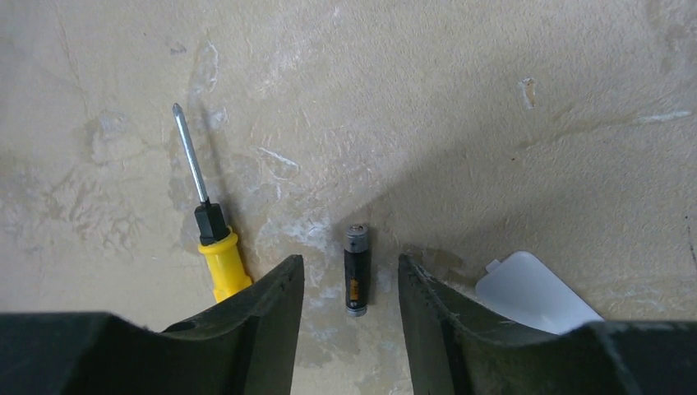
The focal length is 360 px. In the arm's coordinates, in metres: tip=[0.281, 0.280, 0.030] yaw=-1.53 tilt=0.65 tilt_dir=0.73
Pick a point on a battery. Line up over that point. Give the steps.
Battery: pixel (357, 269)
Going straight down, the gripper lands at: (355, 260)
Gap right in the image ≈ 0.001 m
Gap up in the image ≈ -0.004 m
Image right, in the arm's axes = (cos(yaw), sin(yaw)) = (cos(-1.53), sin(-1.53)) = (0.041, -0.999)
Image up, in the arm's axes = (-sin(yaw), cos(yaw)) = (0.999, 0.041)
Move = gap right × image right + gap up × image up = 0.001 × (0.041, -0.999) + (-0.004) × (0.999, 0.041) = (-0.004, -0.001) m
Target = tip + move = (0.281, 0.280) + (-0.004, -0.001) = (0.277, 0.279) m
Distance to move = √((-0.004)² + (-0.001)²) = 0.004 m
Lined up before moving (within 0.02 m)? 0.004 < 0.02, so yes
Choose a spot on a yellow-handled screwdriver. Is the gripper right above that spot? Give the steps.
Yellow-handled screwdriver: pixel (212, 227)
Going straight down, the gripper lands at: (355, 260)
Gap right in the image ≈ -0.070 m
Gap up in the image ≈ 0.007 m
Image right, in the arm's axes = (cos(yaw), sin(yaw)) = (cos(-1.53), sin(-1.53)) = (0.041, -0.999)
Image up, in the arm's axes = (-sin(yaw), cos(yaw)) = (0.999, 0.041)
Move = gap right × image right + gap up × image up = -0.070 × (0.041, -0.999) + 0.007 × (0.999, 0.041) = (0.004, 0.070) m
Target = tip + move = (0.281, 0.280) + (0.004, 0.070) = (0.285, 0.350) m
Distance to move = √(0.004² + 0.070²) = 0.070 m
Lined up (within 0.02 m)? 0.070 ≥ 0.02, so no
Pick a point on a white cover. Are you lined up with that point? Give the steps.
White cover: pixel (534, 292)
Going straight down, the gripper lands at: (355, 260)
Gap right in the image ≈ 0.070 m
Gap up in the image ≈ -0.002 m
Image right, in the arm's axes = (cos(yaw), sin(yaw)) = (cos(-1.53), sin(-1.53)) = (0.041, -0.999)
Image up, in the arm's axes = (-sin(yaw), cos(yaw)) = (0.999, 0.041)
Move = gap right × image right + gap up × image up = 0.070 × (0.041, -0.999) + (-0.002) × (0.999, 0.041) = (0.001, -0.070) m
Target = tip + move = (0.281, 0.280) + (0.001, -0.070) = (0.282, 0.210) m
Distance to move = √(0.001² + (-0.070)²) = 0.070 m
Lined up (within 0.02 m)? 0.070 ≥ 0.02, so no
